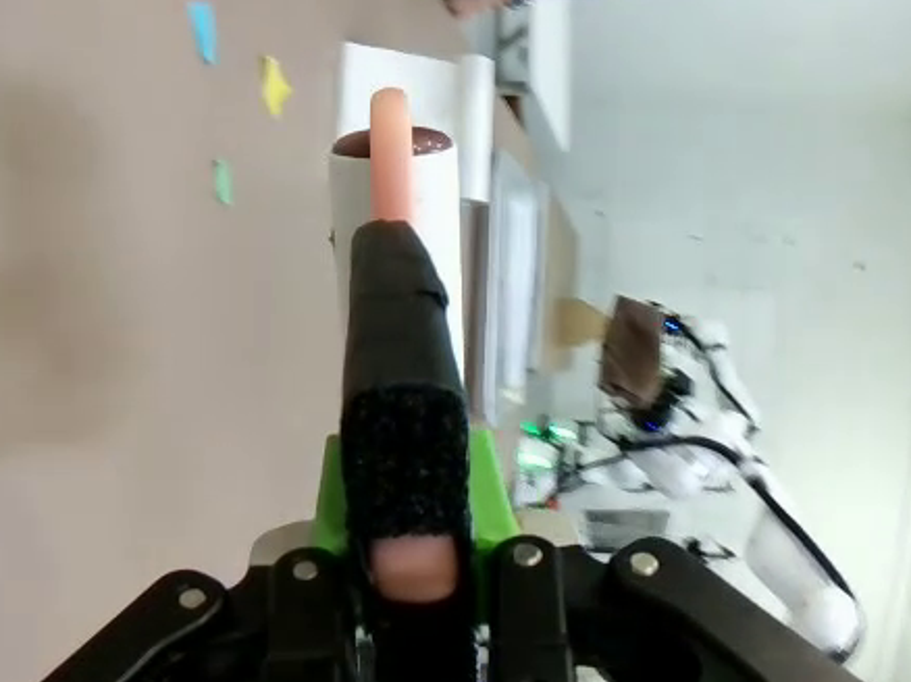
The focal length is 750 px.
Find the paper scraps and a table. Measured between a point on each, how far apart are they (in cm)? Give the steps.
Paper scraps: pixel (275, 84), depth ≈ 42.3 cm
Table: pixel (9, 290), depth ≈ 24.2 cm
Offset in the image plane ≈ 13.5 cm
Depth offset = 42.3 − 24.2 = 18.1 cm
Total distance = √(offset in the image plane² + depth offset²) = √(13.5² + 18.1²) = 22.6 cm
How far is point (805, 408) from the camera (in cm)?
362.7
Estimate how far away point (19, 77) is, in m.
0.239
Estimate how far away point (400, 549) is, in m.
0.109
